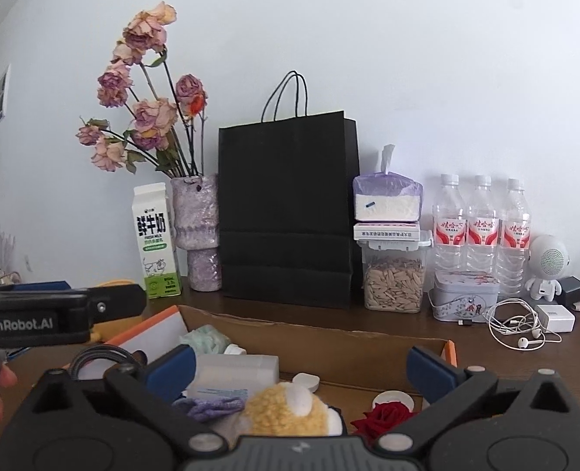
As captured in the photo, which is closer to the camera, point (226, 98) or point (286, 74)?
point (286, 74)

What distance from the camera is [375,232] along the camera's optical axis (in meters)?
0.46

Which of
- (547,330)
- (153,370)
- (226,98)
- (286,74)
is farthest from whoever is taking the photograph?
(226,98)

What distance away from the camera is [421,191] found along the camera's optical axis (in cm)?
44.7

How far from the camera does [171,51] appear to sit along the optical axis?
0.71m

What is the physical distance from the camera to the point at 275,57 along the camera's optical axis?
61.9 centimetres

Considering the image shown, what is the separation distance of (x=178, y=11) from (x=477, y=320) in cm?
98.4

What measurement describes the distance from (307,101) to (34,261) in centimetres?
147.2

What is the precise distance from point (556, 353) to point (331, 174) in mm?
436

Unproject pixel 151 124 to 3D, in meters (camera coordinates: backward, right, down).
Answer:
(-0.518, -0.246, -0.203)

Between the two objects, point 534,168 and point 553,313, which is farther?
point 534,168

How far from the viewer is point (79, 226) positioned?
0.98 metres

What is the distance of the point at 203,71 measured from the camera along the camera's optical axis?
0.69m

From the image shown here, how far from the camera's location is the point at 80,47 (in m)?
0.86

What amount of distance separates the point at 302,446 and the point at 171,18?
562mm

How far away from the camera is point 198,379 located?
0.892 feet

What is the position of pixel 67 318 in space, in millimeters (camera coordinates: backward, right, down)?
(-122, -106, 36)

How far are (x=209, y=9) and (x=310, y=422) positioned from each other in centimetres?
86.7

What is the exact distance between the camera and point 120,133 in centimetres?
82.5

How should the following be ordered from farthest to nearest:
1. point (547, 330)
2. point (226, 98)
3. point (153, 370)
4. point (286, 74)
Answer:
point (226, 98), point (286, 74), point (547, 330), point (153, 370)

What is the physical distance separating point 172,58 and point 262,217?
523 mm

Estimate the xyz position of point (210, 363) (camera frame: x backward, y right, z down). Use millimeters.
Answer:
(-292, -79, 123)

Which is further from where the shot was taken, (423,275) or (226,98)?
(226,98)
